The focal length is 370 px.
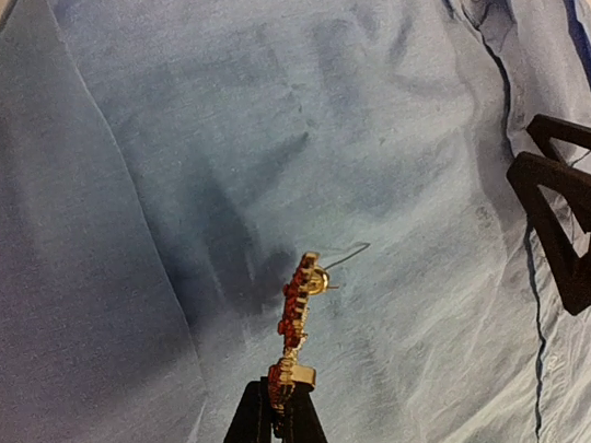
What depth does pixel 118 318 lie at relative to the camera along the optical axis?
0.342 ft

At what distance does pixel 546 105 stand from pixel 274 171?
191 millimetres

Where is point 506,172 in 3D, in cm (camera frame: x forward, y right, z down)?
(17.3, 11.1, -2.5)

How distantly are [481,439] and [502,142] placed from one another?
0.17 metres

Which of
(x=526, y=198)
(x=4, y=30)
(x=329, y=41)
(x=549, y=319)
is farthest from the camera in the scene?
(x=549, y=319)

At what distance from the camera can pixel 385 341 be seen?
5.57 inches

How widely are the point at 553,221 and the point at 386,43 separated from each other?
0.11 m

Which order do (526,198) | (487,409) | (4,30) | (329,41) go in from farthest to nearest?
1. (487,409)
2. (526,198)
3. (329,41)
4. (4,30)

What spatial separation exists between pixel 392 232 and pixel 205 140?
3.03 inches

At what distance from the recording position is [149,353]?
4.24 inches

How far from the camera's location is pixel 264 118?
120mm

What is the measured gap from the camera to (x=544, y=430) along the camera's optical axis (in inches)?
8.53

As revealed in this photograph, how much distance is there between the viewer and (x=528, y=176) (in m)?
0.15

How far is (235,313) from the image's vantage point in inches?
4.63

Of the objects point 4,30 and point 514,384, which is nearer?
point 4,30

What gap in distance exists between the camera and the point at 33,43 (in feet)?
0.29

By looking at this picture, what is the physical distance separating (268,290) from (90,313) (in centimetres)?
5.8

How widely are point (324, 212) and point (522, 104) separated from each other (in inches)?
5.80

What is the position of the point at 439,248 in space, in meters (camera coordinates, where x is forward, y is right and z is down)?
(0.152, 0.062, 0.012)

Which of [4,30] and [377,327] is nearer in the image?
[4,30]

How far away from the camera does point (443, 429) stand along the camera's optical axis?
16.1 centimetres

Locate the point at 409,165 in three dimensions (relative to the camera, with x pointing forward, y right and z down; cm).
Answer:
(14.4, 4.6, -2.2)

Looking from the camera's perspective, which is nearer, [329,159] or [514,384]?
[329,159]
